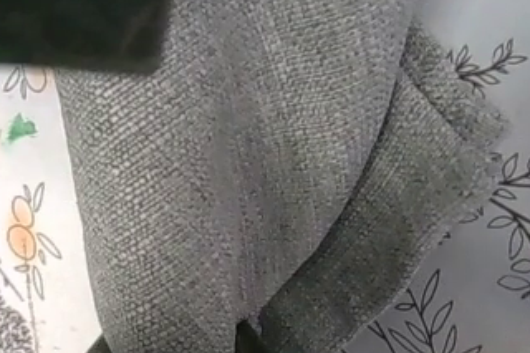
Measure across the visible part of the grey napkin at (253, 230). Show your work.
Real size ≈ 6.8 cm
Opposite edges: (86, 250), (473, 205)
Apparent size = √((473 − 86)² + (250 − 205)²) = 390 px
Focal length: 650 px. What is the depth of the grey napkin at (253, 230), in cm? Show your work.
Distance from the camera = focal length × real size / apparent size = 650 × 6.8 / 390 = 11.3 cm
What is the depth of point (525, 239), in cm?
11.1
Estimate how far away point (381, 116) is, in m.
0.111
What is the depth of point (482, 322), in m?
0.120
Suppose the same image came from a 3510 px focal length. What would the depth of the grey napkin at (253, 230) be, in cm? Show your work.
Distance from the camera = focal length × real size / apparent size = 3510 × 6.8 / 390 = 61.2 cm
